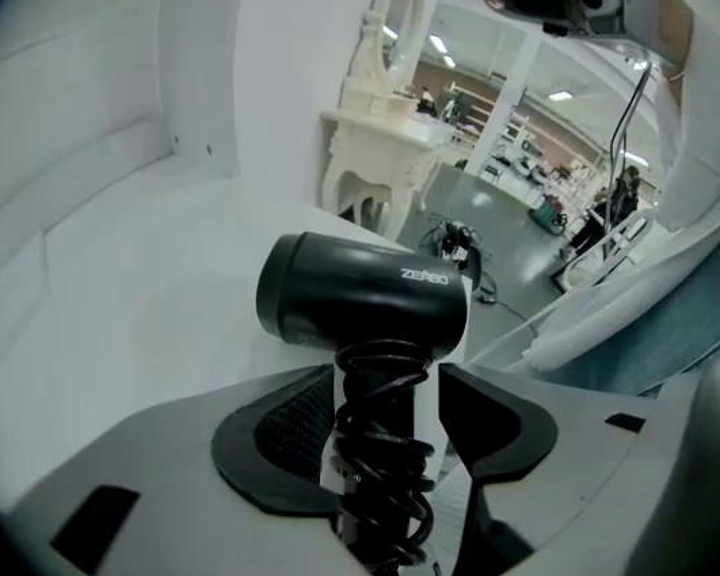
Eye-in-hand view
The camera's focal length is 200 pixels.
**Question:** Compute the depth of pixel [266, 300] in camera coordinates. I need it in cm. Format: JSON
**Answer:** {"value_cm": 11.8}

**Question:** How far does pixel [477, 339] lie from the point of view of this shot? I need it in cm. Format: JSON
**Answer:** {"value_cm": 104.4}

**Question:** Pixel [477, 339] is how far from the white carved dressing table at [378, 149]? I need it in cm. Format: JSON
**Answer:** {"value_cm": 108.1}

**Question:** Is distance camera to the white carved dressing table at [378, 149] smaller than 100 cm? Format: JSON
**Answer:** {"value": true}

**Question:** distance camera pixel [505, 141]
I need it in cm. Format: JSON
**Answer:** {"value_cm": 224.8}

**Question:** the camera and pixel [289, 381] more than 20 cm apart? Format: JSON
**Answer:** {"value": false}

